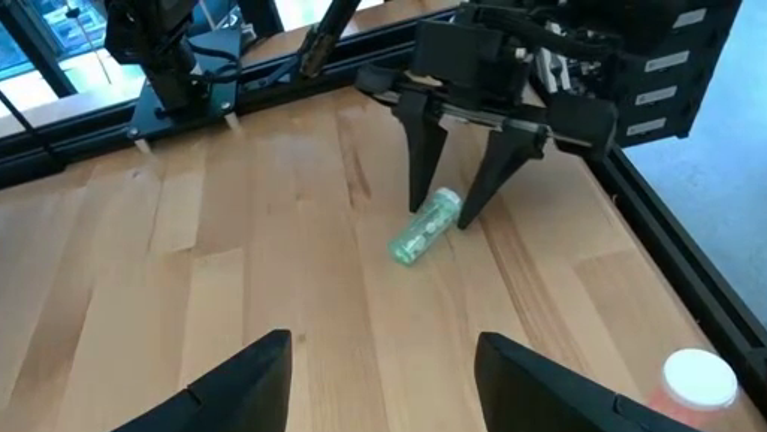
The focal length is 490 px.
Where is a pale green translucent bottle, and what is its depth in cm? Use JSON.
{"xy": [438, 211], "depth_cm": 35.9}
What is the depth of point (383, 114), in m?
0.486
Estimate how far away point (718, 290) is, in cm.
28.9
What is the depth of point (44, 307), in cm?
42.3
